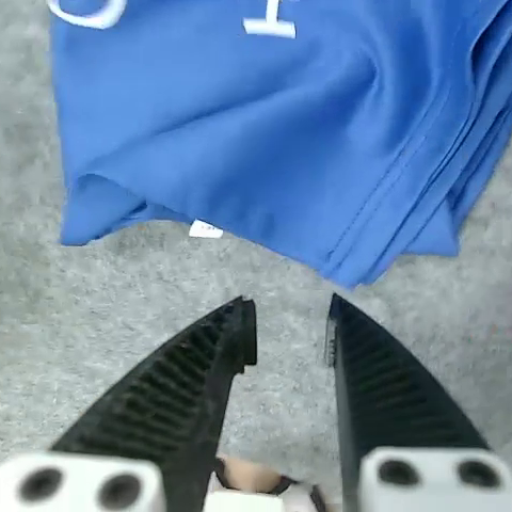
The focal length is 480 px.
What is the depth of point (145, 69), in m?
0.184
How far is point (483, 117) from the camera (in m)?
0.183
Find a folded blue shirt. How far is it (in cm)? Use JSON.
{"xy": [271, 139], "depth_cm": 18.5}
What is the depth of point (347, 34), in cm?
17.5
